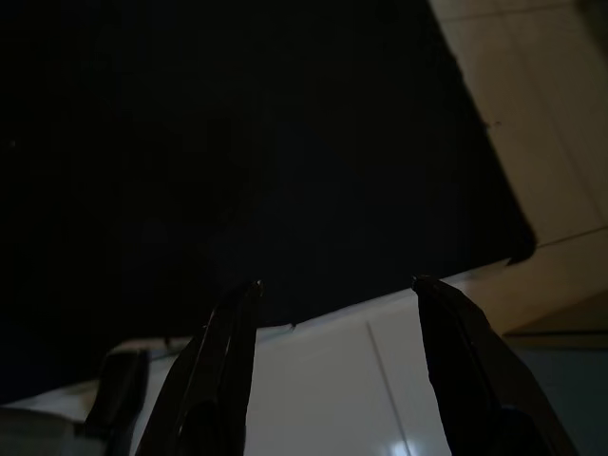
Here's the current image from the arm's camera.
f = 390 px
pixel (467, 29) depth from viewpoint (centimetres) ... 95.0
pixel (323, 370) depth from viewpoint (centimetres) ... 65.3
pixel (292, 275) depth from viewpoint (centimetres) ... 69.9
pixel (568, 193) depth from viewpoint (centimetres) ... 85.4
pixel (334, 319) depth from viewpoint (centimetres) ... 68.2
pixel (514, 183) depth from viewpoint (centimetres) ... 84.4
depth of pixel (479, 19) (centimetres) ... 96.8
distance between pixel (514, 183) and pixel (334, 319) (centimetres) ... 50.9
